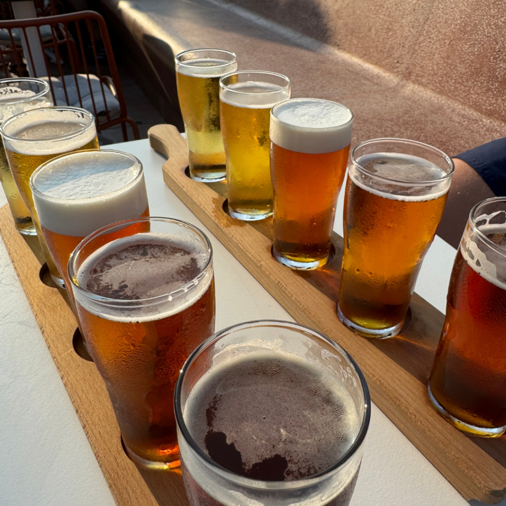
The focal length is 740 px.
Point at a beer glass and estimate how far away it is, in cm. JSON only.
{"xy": [145, 322], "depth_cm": 29.1}
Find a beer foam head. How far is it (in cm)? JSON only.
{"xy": [271, 413], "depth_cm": 27.4}
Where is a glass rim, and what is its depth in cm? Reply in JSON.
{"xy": [271, 483], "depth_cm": 22.8}
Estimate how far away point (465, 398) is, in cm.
35.1
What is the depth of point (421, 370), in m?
0.39
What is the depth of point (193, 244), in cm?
33.0
